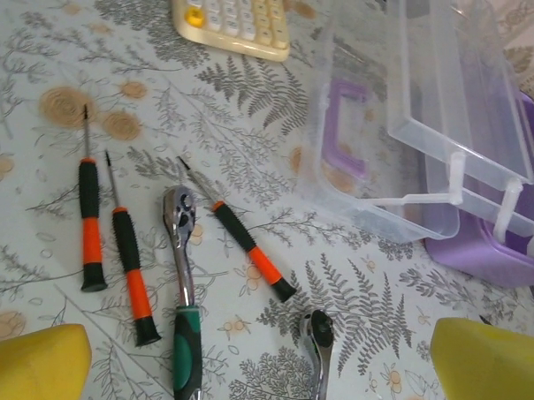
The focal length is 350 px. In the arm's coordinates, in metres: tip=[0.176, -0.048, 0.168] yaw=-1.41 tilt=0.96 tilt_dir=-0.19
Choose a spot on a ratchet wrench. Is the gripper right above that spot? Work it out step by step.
Ratchet wrench: pixel (316, 328)
Spot straight below the gripper: (154, 356)
Error right in the picture ≈ 0.115 m
Error up in the picture ≈ 0.019 m
Picture right, in the arm's axes = (cos(yaw), sin(yaw)) = (cos(-1.41), sin(-1.41)) = (0.160, -0.987)
Picture up, in the arm's axes = (-sin(yaw), cos(yaw)) = (0.987, 0.160)
Move = error right * picture right + error up * picture up = 0.115 * (0.160, -0.987) + 0.019 * (0.987, 0.160) = (0.037, -0.110) m
Goal = tip + move = (0.176, -0.048) + (0.037, -0.110) = (0.213, -0.158) m
Length of the move = sqrt(0.037^2 + (-0.110)^2) = 0.116 m
Lined up (within 0.02 m)? 0.116 >= 0.02, so no
